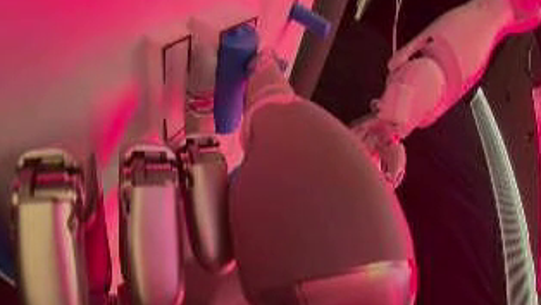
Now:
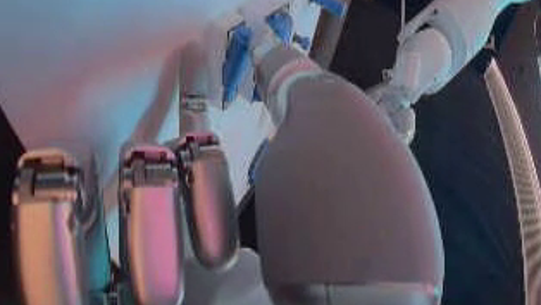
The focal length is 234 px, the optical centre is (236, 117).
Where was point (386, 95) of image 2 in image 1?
[374, 128]
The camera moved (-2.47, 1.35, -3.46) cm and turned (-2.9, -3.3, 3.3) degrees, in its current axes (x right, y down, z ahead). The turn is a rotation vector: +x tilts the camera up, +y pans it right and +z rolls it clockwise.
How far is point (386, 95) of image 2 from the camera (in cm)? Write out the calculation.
In image 1: (374, 128)
Lens distortion: too large to triangulate
Estimated depth ≈ 37.5 cm
